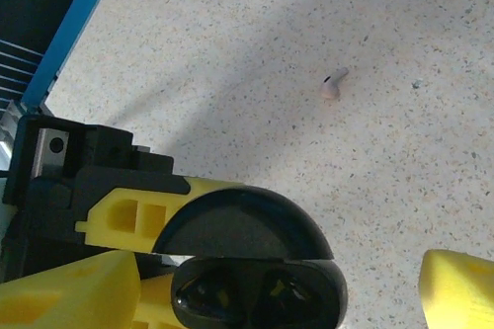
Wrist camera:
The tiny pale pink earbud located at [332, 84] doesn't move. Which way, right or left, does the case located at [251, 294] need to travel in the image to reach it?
right
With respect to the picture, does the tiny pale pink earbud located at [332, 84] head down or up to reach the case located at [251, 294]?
down
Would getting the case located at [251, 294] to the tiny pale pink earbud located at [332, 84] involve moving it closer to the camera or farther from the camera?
farther
